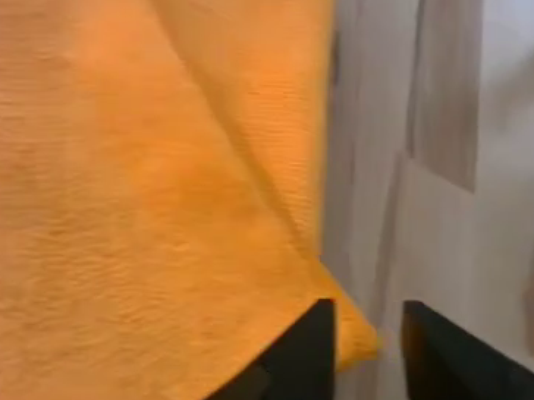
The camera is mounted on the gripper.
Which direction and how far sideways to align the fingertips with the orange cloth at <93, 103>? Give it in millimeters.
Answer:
left: 79 mm
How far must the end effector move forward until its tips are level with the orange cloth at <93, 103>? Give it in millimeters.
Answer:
~45 mm
